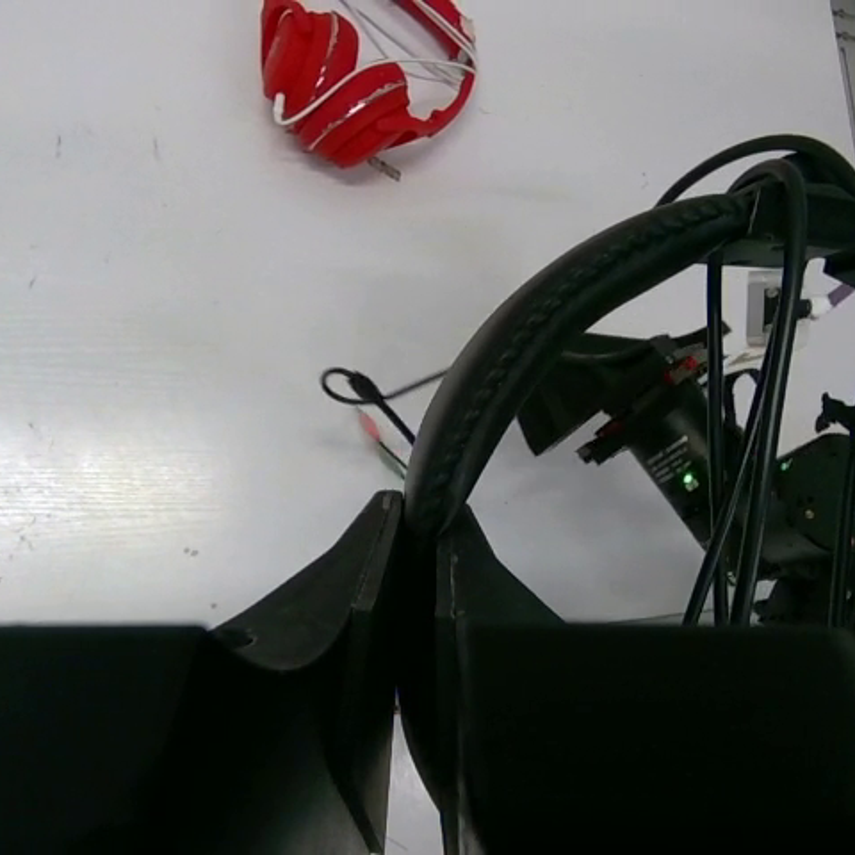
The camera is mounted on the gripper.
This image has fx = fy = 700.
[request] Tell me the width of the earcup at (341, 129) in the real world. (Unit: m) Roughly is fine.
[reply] 0.05 meters
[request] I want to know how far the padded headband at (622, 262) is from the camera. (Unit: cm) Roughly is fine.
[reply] 12 centimeters
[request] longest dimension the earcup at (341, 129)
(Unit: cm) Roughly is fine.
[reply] 8 centimeters
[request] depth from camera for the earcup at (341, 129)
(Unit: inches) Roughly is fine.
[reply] 20 inches
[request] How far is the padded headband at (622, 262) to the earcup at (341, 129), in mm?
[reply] 436 millimeters
